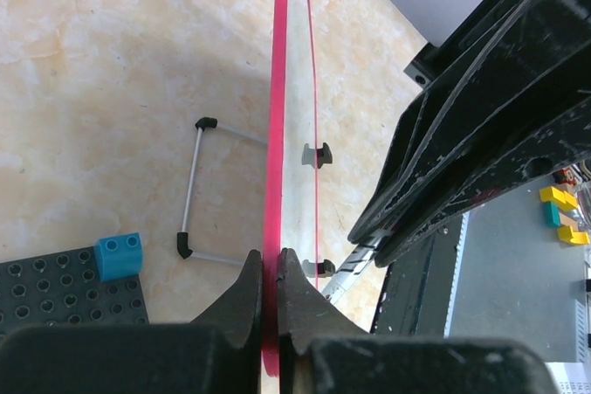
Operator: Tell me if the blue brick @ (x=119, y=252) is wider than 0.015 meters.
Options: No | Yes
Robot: Yes
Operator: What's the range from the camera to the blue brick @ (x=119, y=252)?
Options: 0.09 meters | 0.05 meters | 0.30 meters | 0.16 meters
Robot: 0.30 meters
